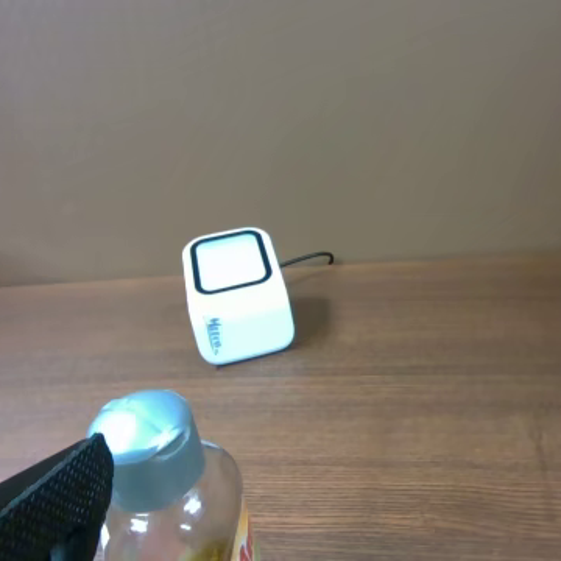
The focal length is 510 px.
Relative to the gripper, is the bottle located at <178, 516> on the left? yes
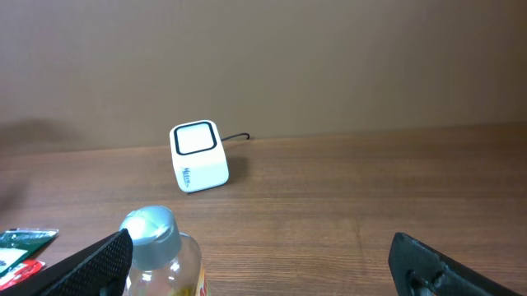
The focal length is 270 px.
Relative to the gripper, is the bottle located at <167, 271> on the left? yes
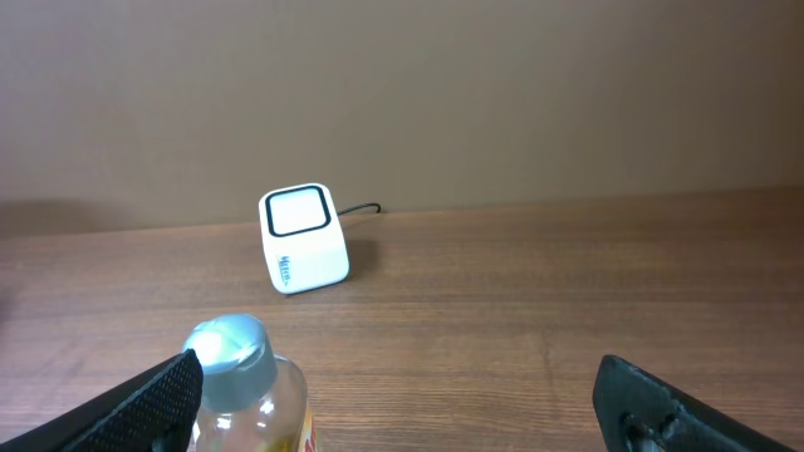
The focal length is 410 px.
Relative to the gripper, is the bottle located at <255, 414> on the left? yes
